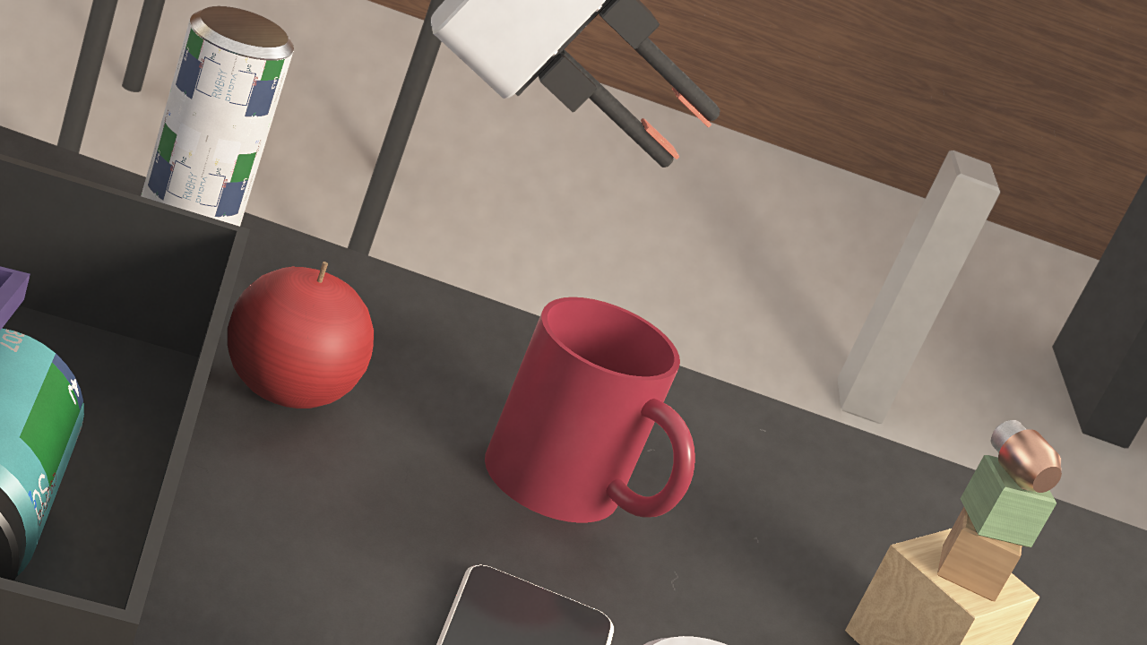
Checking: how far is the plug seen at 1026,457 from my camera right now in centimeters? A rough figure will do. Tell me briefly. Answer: 84 centimeters or so.
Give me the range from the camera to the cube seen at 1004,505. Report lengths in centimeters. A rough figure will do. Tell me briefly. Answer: Somewhere near 85 centimeters.
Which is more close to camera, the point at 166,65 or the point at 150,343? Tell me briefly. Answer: That's the point at 150,343.
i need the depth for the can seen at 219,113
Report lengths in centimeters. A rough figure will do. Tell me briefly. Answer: 93 centimeters, roughly.
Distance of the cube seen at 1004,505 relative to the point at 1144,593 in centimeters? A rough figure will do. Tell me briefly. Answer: ~24 centimeters
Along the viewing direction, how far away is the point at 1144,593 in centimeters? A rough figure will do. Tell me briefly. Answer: Maybe 105 centimeters.
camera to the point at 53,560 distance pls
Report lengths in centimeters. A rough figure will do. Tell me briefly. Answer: 74 centimeters from the camera.
